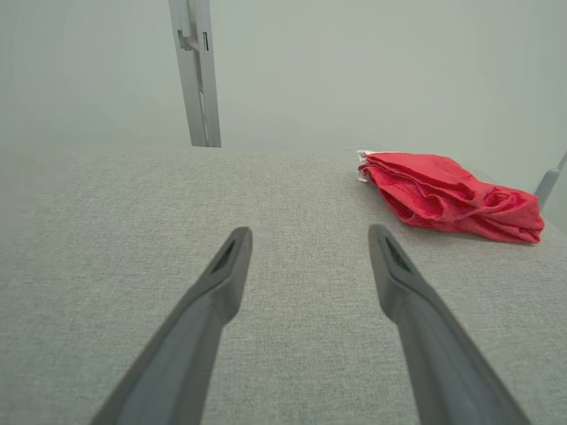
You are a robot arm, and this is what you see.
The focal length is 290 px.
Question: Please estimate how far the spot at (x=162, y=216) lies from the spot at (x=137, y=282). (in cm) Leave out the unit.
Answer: 8.0

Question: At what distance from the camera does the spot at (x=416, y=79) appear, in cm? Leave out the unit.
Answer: 66.7

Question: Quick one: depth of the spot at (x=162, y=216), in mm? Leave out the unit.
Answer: 285

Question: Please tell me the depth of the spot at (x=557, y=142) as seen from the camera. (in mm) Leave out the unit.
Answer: 748

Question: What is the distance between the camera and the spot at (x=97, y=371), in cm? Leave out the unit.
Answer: 17.4

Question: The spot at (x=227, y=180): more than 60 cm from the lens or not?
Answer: No.

